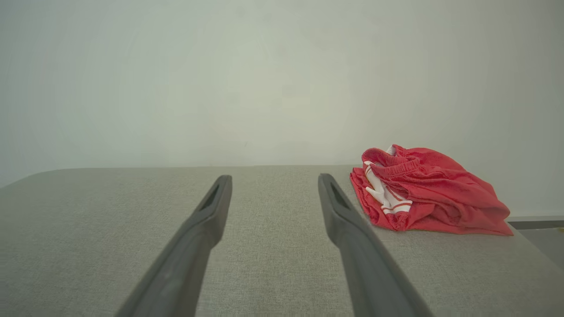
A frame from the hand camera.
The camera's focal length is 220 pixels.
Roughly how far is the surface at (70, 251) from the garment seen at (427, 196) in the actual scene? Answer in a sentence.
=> The vector from the surface at (70, 251) to the garment seen at (427, 196) has a length of 48.1 cm.
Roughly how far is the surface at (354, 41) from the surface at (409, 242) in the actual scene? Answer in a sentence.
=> The vector from the surface at (354, 41) to the surface at (409, 242) has a length of 47.9 cm.
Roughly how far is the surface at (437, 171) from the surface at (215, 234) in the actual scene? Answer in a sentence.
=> The vector from the surface at (437, 171) to the surface at (215, 234) has a length of 31.8 cm.
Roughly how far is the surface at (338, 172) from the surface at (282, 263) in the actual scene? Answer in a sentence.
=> The vector from the surface at (338, 172) to the surface at (282, 263) has a length of 26.1 cm.
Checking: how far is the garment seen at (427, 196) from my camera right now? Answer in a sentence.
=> The camera sees the garment seen at (427, 196) at a depth of 28.4 cm.
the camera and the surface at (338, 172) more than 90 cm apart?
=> no
